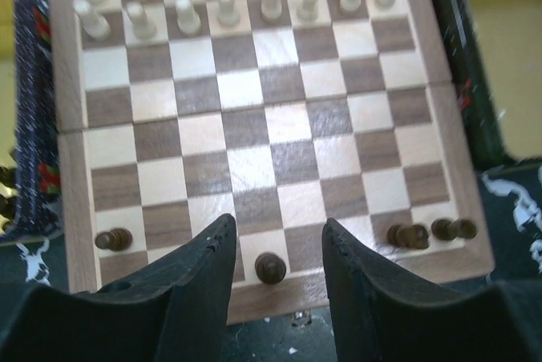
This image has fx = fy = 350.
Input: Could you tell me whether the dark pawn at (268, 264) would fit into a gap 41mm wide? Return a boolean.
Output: True
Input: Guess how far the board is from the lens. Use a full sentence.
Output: The z-distance from the camera to the board is 247mm.
